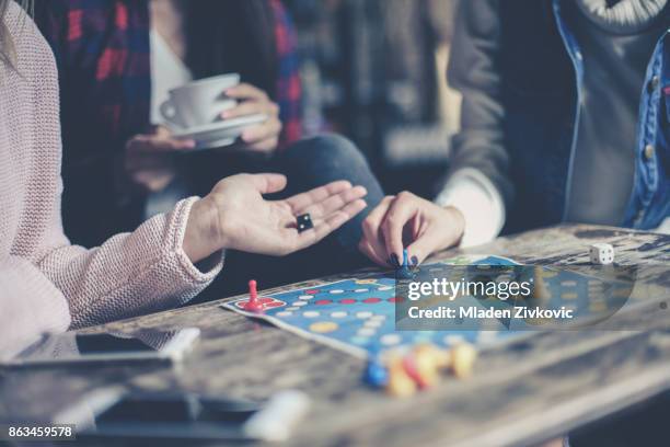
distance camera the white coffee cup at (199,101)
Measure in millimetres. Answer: 1481 millimetres
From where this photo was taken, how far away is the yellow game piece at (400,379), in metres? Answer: 0.825 metres
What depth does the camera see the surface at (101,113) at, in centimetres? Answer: 165.8 centimetres
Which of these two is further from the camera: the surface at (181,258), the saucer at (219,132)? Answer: The saucer at (219,132)
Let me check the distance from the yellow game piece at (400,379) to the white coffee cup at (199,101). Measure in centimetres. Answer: 76.0 centimetres
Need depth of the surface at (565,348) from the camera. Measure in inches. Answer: 34.7 inches
